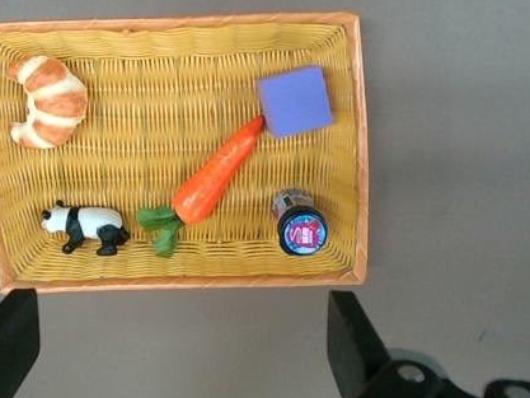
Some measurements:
Q1. Check: the basket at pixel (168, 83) lies to the left of the end effector?
A1. yes

